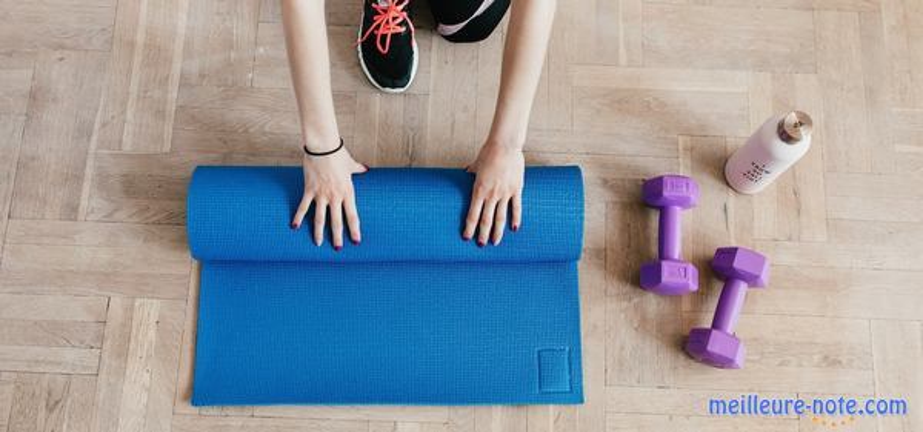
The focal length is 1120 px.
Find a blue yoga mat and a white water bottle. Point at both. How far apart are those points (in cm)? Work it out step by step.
Blue yoga mat: pixel (385, 295), depth ≈ 179.6 cm
White water bottle: pixel (769, 152), depth ≈ 175.0 cm
Offset in the image plane ≈ 64.3 cm
Depth offset = 179.6 − 175.0 = 4.6 cm
Straight-line distance = √(offset in the image plane² + depth offset²) = √(64.3² + 4.6²) = 64.5 cm
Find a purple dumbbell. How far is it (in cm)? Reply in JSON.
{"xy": [669, 235], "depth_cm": 181.0}
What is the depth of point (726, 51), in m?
1.980
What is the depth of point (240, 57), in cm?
196.3
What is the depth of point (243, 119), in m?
1.929
